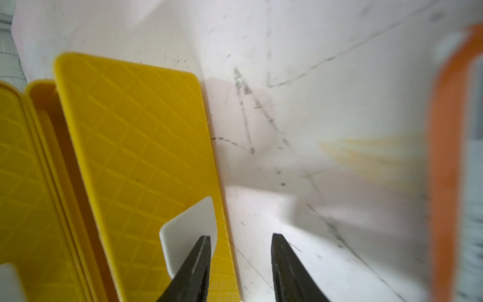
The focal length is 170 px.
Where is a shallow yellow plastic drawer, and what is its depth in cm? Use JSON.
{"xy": [135, 136], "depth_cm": 8.4}
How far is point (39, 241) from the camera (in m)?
0.084
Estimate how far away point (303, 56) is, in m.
0.082
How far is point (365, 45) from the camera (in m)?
0.069
